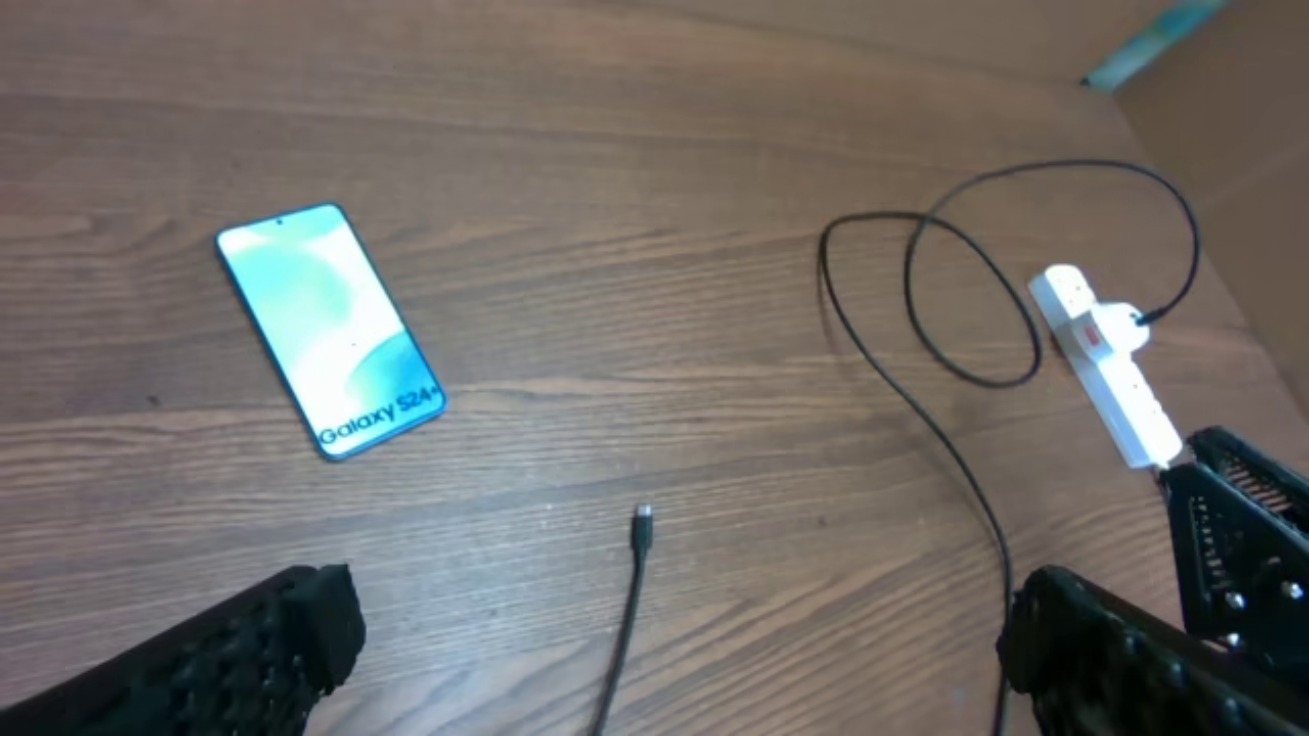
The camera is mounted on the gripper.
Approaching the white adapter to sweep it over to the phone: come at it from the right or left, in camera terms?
right
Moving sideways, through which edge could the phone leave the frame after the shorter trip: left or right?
left
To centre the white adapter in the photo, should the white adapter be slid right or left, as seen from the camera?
left
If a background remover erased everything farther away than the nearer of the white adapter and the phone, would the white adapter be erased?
yes
